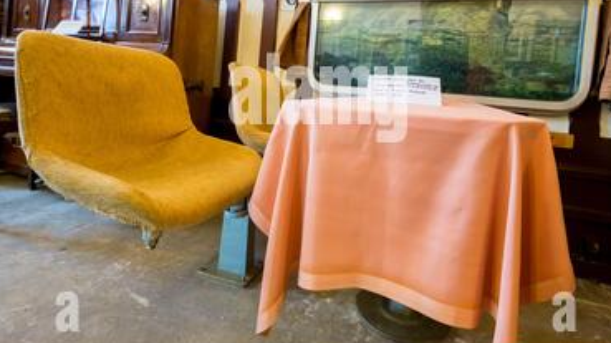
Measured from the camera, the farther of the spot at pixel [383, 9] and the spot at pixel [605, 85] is the spot at pixel [383, 9].
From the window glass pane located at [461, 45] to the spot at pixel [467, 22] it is 0.10 m.
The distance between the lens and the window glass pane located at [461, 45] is 1.83 m.
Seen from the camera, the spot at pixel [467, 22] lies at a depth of 1.82 m.
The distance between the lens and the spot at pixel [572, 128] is 1.71 m.
